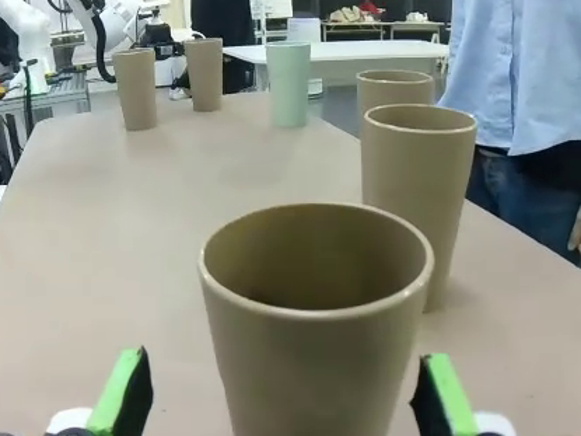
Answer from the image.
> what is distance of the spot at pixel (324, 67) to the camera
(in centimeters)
201.5 centimeters.
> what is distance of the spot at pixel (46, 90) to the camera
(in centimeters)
227.1 centimeters.
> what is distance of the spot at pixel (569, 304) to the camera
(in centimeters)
40.7 centimeters.
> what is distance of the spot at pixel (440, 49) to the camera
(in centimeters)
230.8 centimeters.
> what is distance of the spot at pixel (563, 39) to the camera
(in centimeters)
64.3 centimeters.
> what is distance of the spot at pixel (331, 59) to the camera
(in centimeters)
200.1 centimeters.
